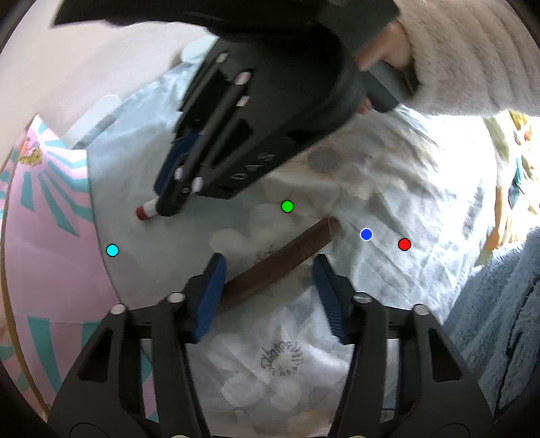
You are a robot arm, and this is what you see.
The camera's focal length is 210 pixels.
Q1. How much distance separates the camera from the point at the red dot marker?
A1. 6.0 in

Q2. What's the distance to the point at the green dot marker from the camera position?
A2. 6.7 in

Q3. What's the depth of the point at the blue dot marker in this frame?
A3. 6.2 in

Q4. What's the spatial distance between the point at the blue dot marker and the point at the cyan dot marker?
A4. 9.2 in

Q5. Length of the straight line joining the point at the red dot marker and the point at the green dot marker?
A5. 4.3 in

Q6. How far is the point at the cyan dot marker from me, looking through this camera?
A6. 6.2 in

